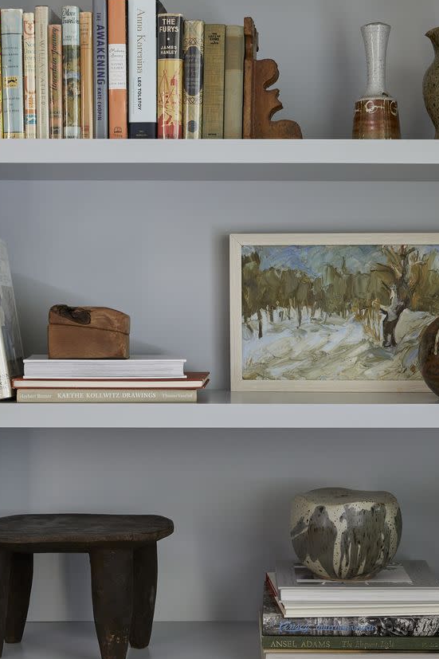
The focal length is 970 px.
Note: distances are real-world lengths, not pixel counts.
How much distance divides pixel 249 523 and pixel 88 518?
12.3 inches

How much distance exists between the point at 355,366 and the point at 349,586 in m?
0.40

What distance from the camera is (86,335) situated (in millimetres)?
1591

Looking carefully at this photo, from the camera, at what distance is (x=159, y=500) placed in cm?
184

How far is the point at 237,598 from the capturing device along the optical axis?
1848 mm

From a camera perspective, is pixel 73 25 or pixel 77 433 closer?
pixel 73 25

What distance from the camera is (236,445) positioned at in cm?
184

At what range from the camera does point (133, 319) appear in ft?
5.99

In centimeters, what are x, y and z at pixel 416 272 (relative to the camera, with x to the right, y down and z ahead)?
(36, -10, 178)

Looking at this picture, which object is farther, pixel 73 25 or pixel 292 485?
pixel 292 485

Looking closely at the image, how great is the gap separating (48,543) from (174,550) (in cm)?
32

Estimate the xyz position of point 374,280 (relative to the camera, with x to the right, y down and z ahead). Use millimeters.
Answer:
(286, -90, 1788)

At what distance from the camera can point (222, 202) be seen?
1809 mm

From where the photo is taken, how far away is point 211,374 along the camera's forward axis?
6.01 feet

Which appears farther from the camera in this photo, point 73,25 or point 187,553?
point 187,553

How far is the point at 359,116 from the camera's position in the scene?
161 centimetres

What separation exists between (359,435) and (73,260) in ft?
2.06

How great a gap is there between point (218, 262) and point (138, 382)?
0.35 metres

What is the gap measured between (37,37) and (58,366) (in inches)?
21.0

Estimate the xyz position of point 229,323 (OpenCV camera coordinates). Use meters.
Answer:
(0.02, -0.01, 1.80)

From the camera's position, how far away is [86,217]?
5.97ft
